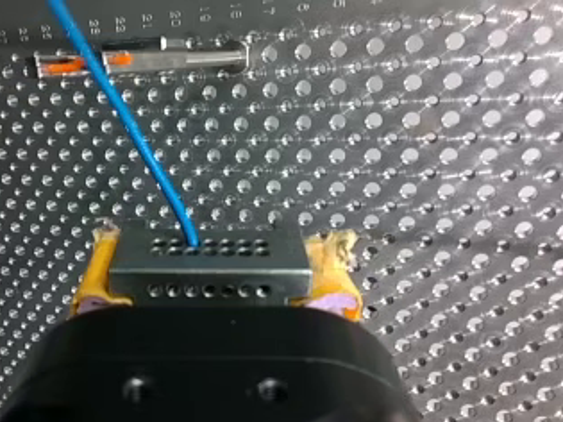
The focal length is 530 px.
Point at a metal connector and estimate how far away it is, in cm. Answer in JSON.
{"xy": [206, 256], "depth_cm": 11.7}
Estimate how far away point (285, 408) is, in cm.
6.9
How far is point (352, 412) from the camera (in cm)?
6.9
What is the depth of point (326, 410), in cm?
6.9
